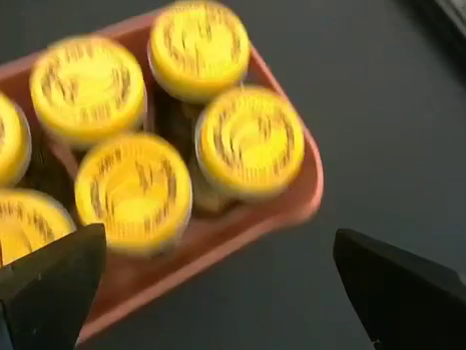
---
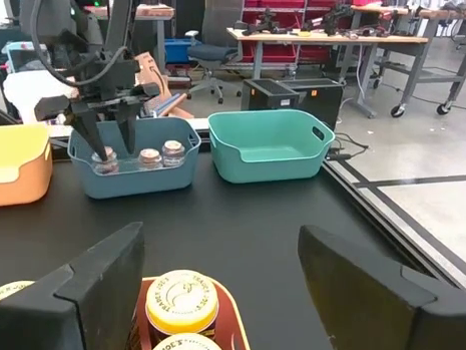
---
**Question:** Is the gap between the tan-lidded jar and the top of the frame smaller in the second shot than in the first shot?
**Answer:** no

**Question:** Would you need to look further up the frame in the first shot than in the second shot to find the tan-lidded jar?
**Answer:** yes

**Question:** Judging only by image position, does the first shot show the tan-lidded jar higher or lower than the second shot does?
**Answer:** higher

